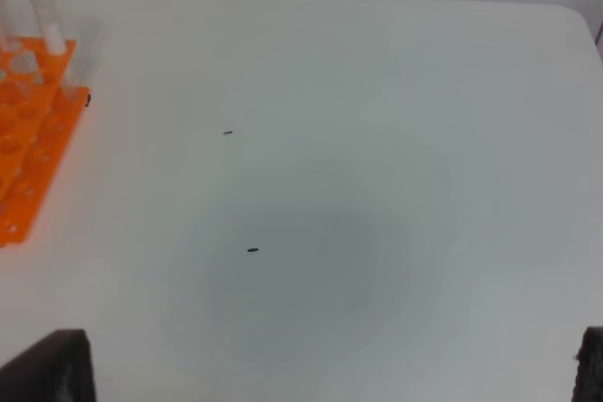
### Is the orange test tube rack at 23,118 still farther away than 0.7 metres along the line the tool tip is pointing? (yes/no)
No

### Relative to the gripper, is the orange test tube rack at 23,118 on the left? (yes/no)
Yes

